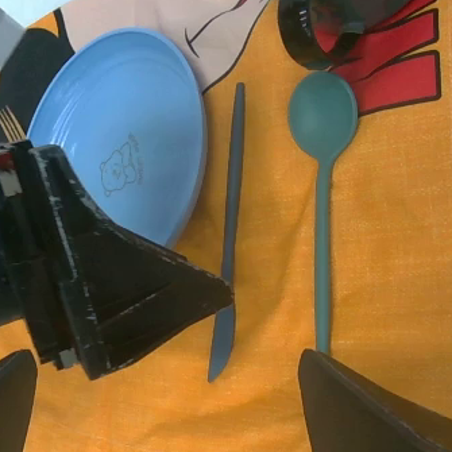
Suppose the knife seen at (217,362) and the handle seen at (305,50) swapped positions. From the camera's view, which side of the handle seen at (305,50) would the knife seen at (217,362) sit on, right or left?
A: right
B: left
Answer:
A
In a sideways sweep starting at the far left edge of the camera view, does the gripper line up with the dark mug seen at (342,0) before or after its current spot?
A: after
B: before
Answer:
A
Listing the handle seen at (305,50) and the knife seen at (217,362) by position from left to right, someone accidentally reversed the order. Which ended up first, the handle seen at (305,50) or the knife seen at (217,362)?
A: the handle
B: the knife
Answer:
A
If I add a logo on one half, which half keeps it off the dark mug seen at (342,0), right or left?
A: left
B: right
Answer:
A
